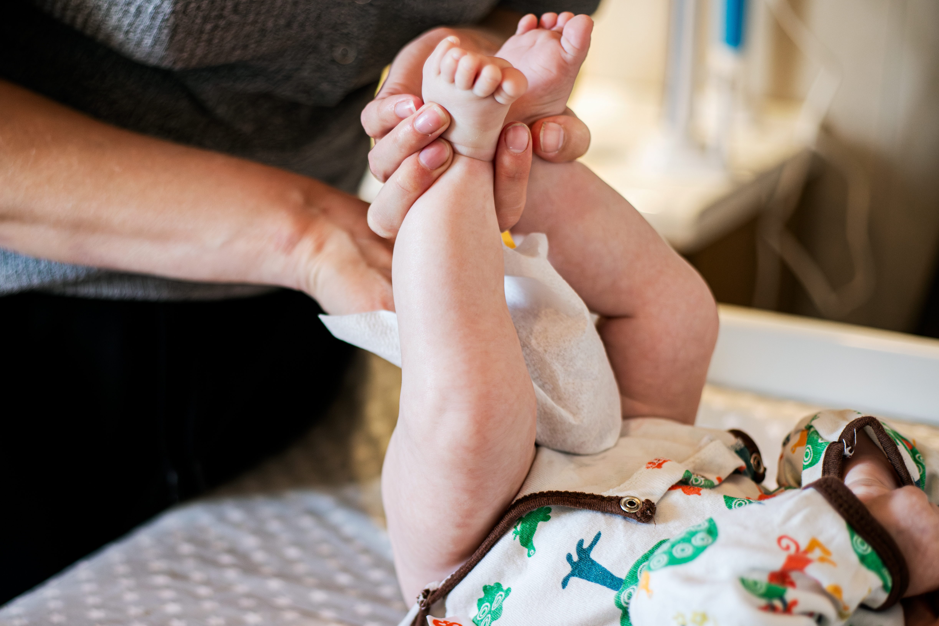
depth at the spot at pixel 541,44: 447 millimetres
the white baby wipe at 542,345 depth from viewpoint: 483 millimetres
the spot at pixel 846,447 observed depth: 466 millimetres
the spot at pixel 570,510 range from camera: 459 millimetres
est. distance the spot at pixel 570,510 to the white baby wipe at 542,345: 77 millimetres
